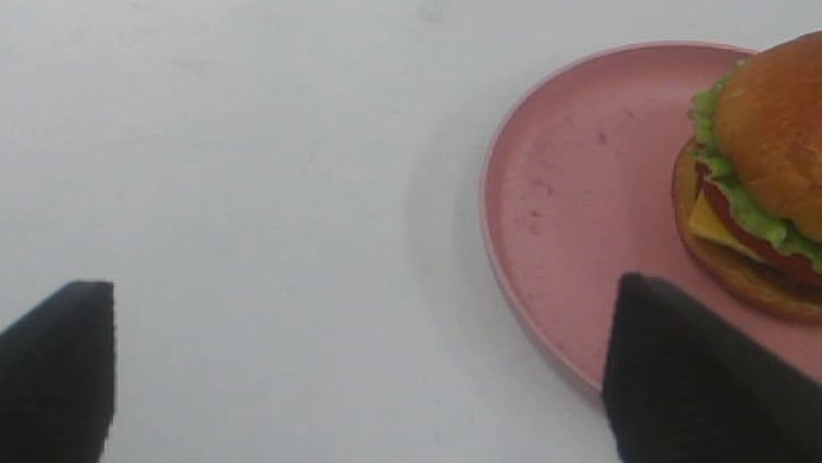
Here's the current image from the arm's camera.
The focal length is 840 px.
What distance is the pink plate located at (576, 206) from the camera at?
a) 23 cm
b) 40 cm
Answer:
b)
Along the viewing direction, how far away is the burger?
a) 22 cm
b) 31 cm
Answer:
b)
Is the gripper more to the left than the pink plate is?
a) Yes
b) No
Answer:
a)
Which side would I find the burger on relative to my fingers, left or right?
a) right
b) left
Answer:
a)
